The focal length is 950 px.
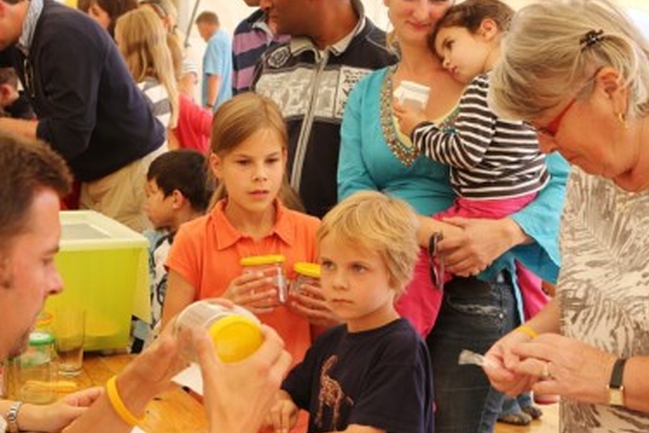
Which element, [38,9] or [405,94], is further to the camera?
[38,9]

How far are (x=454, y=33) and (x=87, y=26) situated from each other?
1725mm

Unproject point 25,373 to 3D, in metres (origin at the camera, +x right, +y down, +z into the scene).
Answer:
(-0.78, 0.41, 2.44)

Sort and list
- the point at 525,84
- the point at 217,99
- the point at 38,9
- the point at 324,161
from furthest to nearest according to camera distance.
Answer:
the point at 217,99 > the point at 38,9 > the point at 324,161 > the point at 525,84

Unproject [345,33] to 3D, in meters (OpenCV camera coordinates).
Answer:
(0.06, -0.55, 2.89)

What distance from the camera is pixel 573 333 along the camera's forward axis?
1.70 m

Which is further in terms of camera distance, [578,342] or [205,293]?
[205,293]

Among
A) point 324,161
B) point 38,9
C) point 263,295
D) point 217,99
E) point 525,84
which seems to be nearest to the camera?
point 525,84

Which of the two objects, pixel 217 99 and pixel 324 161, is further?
pixel 217 99

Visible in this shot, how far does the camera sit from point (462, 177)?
8.20 feet

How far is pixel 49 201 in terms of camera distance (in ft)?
3.77

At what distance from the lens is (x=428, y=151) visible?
243cm

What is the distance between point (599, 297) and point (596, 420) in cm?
21

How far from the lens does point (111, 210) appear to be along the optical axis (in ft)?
13.1

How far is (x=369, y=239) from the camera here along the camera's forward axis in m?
2.14

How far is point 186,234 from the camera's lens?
101 inches

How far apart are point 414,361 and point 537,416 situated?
2922 millimetres

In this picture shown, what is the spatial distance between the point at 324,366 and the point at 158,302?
1076 mm

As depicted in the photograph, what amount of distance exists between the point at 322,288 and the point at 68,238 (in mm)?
1107

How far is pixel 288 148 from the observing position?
2882mm

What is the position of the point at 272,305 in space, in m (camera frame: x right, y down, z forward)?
(-0.13, 0.22, 2.29)

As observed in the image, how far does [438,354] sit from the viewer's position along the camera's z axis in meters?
2.46

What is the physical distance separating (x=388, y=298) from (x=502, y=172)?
0.52 metres
